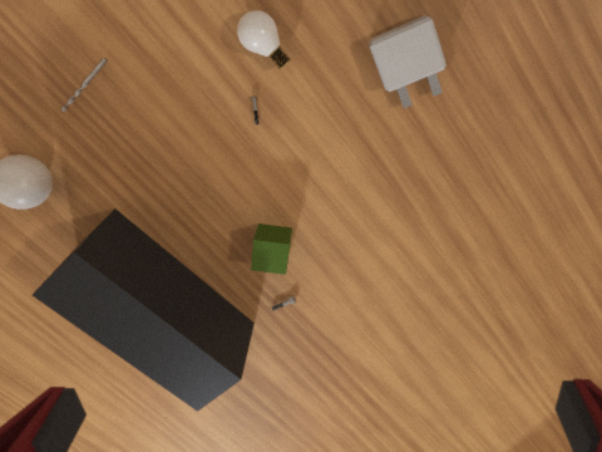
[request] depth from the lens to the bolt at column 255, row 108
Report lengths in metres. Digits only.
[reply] 0.361
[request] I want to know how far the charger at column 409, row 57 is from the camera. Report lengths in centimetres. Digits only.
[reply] 32.3
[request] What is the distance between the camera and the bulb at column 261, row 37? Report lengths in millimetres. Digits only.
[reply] 318
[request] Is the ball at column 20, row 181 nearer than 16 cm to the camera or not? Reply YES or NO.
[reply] NO
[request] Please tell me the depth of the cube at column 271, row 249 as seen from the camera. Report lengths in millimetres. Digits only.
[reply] 386
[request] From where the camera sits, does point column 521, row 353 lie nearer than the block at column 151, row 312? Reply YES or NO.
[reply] NO
